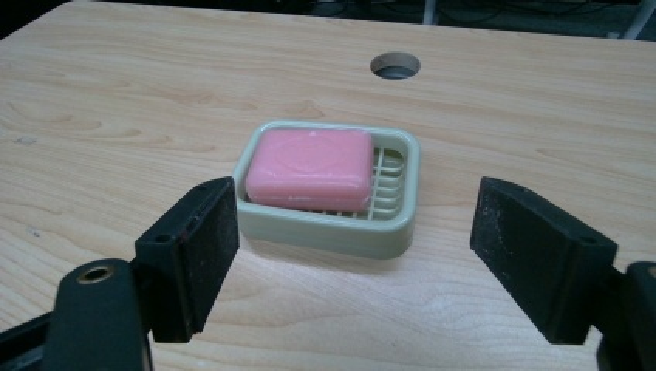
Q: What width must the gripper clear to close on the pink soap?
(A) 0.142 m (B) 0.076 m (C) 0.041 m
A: B
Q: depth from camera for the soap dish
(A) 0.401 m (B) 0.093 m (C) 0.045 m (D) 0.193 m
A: D
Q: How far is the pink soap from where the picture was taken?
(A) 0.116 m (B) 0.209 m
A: B
